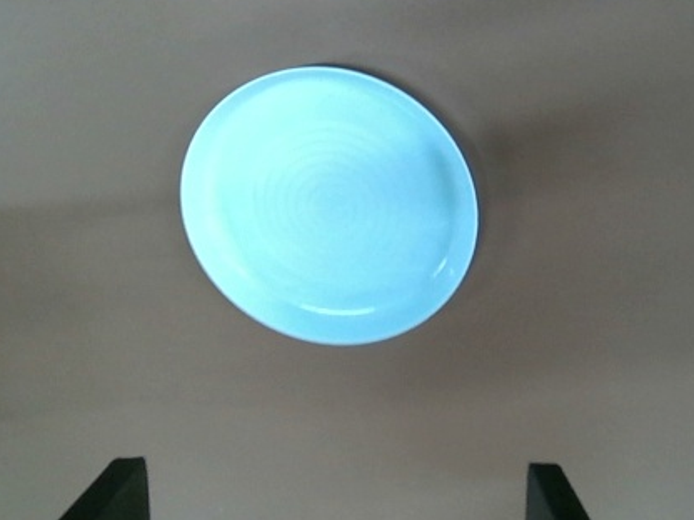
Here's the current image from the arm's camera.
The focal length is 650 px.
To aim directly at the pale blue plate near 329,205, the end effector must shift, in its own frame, up.
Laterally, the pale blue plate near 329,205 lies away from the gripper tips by 0.023 m to the left.
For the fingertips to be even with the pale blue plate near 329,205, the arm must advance 0.260 m.
